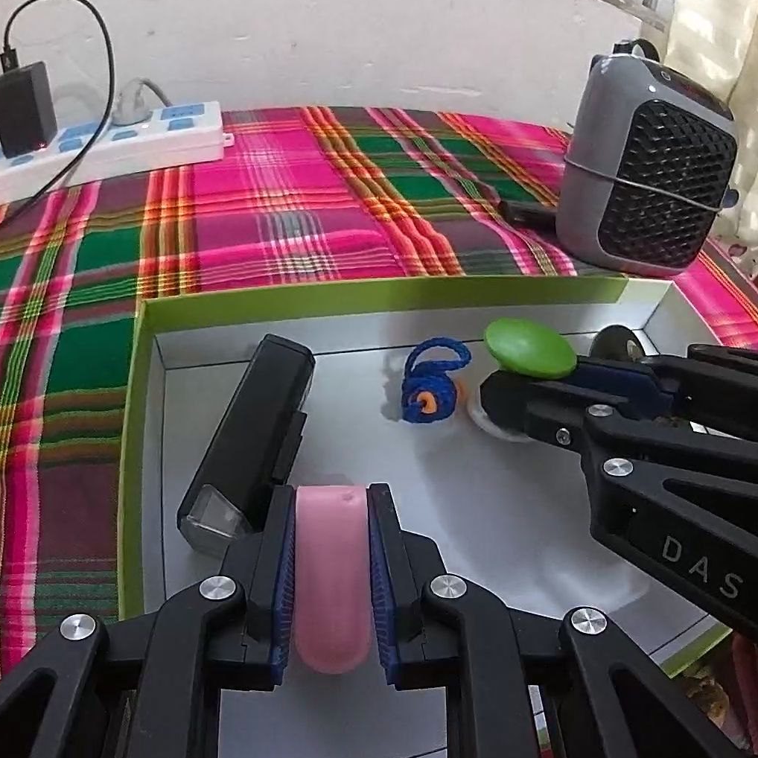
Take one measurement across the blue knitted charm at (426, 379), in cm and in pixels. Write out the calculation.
Actual span ≈ 1.9 cm
Opposite edges: (403, 372), (457, 389)
Apparent span = √((457 − 403)² + (389 − 372)²) = 57 px
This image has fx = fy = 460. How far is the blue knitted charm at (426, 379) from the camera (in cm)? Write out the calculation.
Distance = focal length × actual span / apparent span = 460 × 1.9 / 57 = 15.3 cm
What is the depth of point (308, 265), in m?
0.211
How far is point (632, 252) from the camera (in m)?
0.214
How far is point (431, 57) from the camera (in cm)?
40.5
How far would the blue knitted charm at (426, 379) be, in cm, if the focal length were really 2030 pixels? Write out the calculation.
Distance = focal length × actual span / apparent span = 2030 × 1.9 / 57 = 67.7 cm
